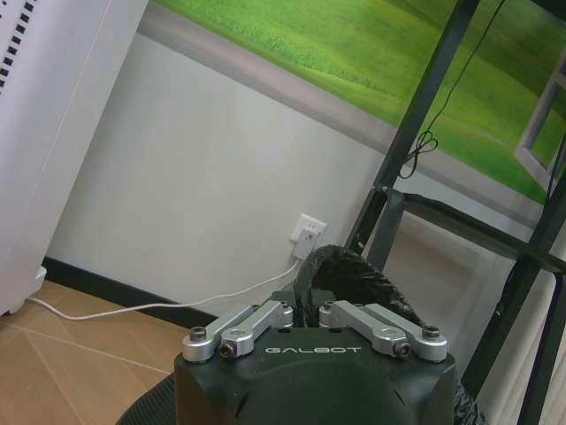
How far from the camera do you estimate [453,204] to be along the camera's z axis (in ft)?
3.58

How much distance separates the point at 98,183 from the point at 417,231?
3.056 ft

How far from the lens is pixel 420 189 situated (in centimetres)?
106.7

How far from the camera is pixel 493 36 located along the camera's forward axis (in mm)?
1032

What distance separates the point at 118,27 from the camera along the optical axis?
1.973 feet

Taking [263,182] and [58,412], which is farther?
[263,182]

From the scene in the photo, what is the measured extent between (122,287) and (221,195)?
0.37 meters

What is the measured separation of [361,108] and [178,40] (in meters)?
0.53

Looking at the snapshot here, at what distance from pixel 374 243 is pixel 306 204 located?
279 millimetres

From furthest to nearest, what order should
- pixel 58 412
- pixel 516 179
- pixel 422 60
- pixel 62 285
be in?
pixel 516 179, pixel 422 60, pixel 62 285, pixel 58 412

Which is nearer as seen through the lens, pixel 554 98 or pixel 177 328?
pixel 177 328

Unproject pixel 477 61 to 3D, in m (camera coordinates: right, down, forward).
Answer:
(0.580, -0.467, 1.035)

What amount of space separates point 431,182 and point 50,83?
3.212 ft

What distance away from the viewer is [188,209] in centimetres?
96.2

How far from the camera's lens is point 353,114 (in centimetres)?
99.8

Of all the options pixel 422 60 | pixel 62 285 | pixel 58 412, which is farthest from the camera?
pixel 422 60

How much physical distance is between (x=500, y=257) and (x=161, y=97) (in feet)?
3.79

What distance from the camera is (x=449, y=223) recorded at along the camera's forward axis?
878mm

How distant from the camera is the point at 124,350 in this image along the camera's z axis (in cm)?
79.0

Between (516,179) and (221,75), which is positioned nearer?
(221,75)

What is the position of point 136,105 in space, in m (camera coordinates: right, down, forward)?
(-0.383, -0.289, 0.901)

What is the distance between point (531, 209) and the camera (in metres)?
1.14

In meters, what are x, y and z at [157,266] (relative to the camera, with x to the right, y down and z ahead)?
(-0.350, 0.136, 0.968)
